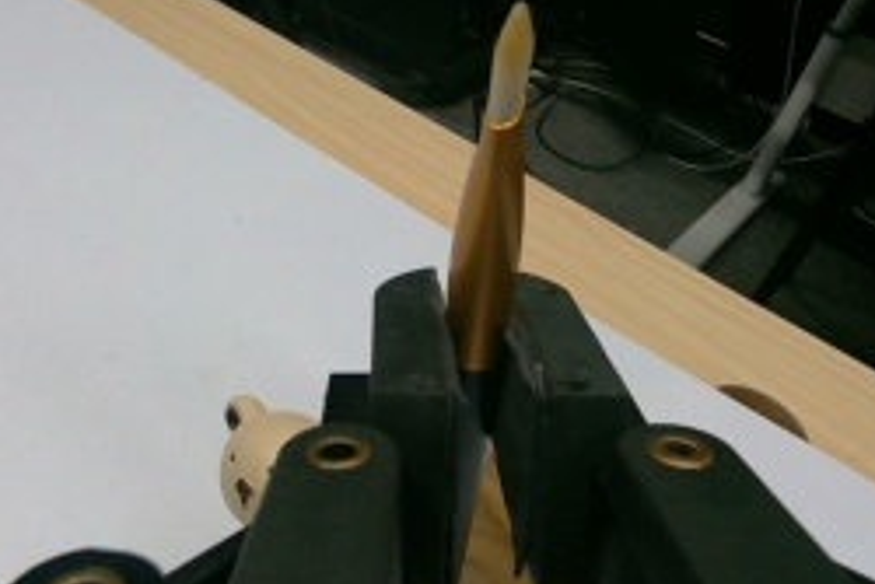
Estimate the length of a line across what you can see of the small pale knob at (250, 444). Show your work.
Real span ≈ 2.0 cm
Endpoints: (221, 491), (274, 409)
Span in pixels = √((274 − 221)² + (491 − 409)²) = 98 px
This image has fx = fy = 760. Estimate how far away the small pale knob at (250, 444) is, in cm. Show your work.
Depth = focal length × real span / span in pixels = 760 × 2.0 / 98 = 15.5 cm
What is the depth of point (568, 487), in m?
0.08
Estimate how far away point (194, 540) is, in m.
0.24
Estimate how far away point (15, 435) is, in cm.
26.0
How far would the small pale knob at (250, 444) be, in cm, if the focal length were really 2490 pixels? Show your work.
Depth = focal length × real span / span in pixels = 2490 × 2.0 / 98 = 50.8 cm
